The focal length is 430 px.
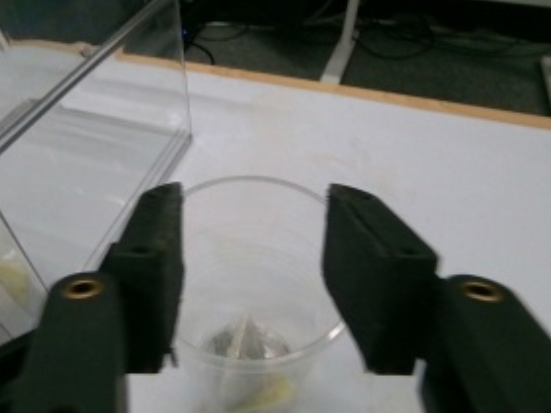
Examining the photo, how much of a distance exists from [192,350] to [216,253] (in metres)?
0.073

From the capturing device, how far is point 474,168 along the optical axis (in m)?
0.310

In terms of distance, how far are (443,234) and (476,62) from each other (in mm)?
1729

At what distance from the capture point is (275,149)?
0.312 metres

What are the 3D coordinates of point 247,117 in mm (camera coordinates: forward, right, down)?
(336, -22, -70)

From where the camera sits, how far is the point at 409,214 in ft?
0.913

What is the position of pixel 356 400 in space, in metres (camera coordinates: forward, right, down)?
(0.197, 0.035, 0.086)

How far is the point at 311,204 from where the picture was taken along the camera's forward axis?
0.497 feet

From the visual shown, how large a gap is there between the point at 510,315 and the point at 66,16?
0.297 m

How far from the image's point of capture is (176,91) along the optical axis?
27.0cm

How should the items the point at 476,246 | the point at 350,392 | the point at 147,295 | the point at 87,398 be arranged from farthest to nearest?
the point at 476,246 → the point at 350,392 → the point at 147,295 → the point at 87,398

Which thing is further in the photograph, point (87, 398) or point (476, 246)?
point (476, 246)

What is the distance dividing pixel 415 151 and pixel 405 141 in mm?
12

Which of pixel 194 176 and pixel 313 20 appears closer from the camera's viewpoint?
pixel 194 176

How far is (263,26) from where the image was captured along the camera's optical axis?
6.224 feet

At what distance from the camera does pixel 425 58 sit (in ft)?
5.795

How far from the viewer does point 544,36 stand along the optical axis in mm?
1878

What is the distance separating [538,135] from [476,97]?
1.393 meters

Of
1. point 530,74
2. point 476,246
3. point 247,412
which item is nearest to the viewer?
point 247,412

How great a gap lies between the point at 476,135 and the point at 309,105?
0.406 feet

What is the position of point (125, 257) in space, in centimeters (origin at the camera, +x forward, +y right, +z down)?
(7.1, -2.6, 0.9)

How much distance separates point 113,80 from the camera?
0.642 ft
